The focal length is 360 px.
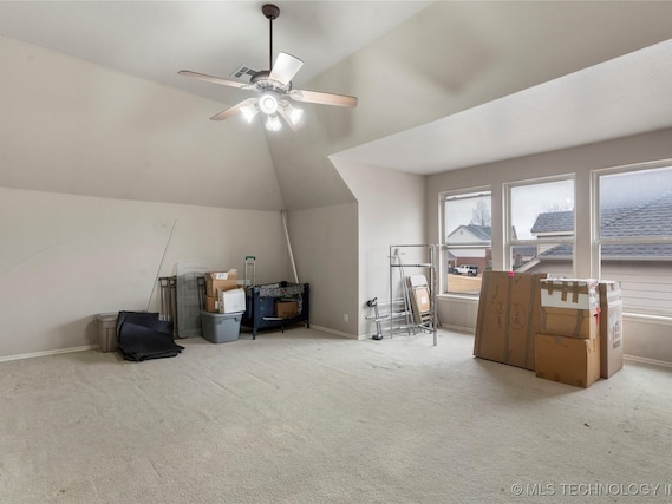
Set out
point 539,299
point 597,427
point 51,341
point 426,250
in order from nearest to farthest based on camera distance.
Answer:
point 597,427
point 539,299
point 51,341
point 426,250

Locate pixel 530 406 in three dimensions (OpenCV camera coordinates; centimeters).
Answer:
(163, 129, 292)

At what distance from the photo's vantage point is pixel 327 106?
4.18 metres

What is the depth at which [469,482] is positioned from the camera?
2.00 meters

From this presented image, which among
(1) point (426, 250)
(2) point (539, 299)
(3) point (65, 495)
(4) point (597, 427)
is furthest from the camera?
(1) point (426, 250)

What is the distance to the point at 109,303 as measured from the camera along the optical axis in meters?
5.14

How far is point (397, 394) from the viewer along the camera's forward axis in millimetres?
3217

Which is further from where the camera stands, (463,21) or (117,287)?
(117,287)

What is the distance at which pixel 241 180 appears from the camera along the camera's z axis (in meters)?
5.84

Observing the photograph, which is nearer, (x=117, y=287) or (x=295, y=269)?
(x=117, y=287)

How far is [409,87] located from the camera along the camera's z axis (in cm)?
335

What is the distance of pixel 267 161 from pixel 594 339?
4.93 metres

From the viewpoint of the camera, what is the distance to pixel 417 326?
5.53 meters

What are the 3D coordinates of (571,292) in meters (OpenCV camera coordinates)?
(2.32, 0.40, 3.43)

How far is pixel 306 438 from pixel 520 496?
4.43ft

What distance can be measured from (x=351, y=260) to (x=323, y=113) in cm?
210

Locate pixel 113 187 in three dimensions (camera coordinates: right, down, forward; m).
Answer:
(-3.05, -0.90, 5.04)

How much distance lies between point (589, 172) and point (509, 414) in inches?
128

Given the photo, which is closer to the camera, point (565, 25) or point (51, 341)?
point (565, 25)

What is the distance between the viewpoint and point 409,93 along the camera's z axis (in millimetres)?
3407

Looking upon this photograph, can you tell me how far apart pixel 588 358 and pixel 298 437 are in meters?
2.76

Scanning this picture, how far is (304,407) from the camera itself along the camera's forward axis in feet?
9.84

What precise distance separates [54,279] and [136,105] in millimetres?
2494
